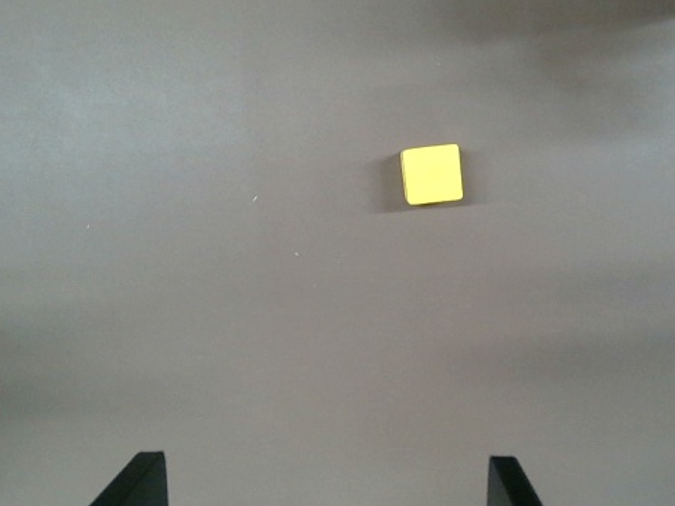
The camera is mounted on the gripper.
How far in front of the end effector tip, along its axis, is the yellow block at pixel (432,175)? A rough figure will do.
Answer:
About 0.34 metres.
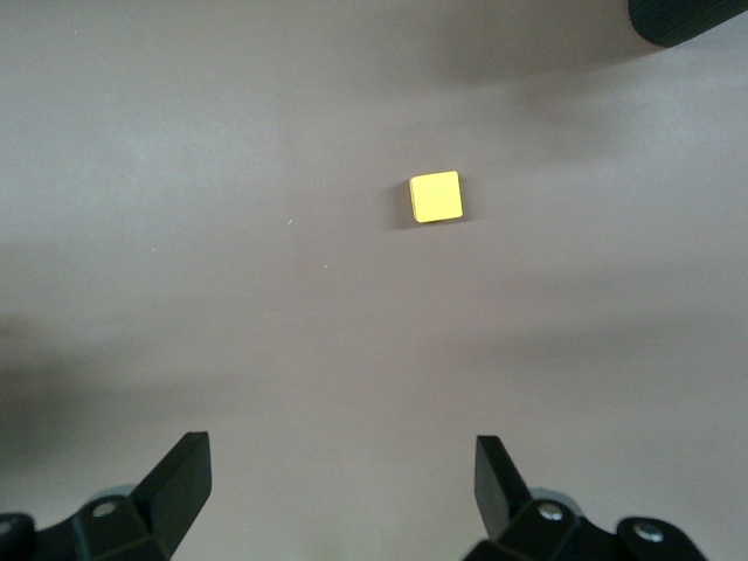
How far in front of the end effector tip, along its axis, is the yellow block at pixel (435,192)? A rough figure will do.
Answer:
About 0.33 metres.
